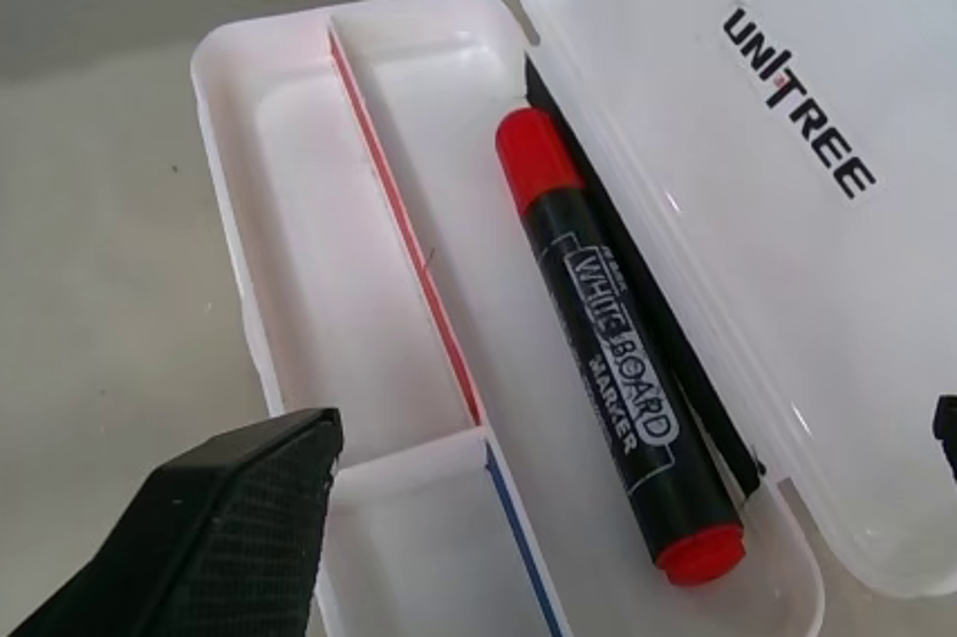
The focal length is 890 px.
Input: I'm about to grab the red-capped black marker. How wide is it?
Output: 1.4 cm
